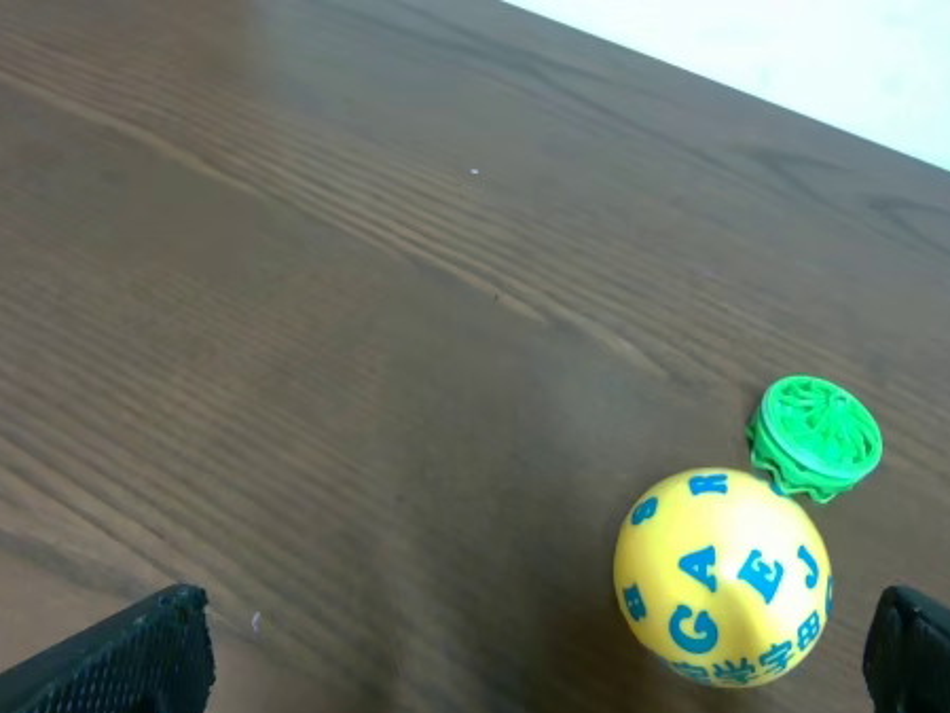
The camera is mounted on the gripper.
The side-to-side move that centers the gripper on the green round toy is 11.6 cm right.
The green round toy appears at a camera distance of 27.9 cm.
